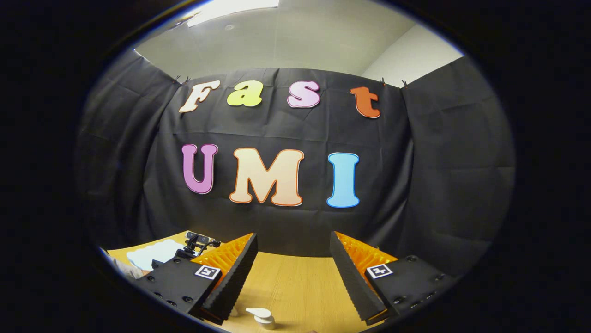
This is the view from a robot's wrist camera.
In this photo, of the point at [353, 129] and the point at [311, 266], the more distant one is the point at [353, 129].
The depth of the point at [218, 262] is 8 centimetres.
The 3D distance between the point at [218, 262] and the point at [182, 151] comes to 95 centimetres.
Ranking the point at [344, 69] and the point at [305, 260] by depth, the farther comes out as the point at [344, 69].
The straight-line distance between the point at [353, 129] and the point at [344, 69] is 215 centimetres.
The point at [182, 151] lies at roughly 72 centimetres from the camera.
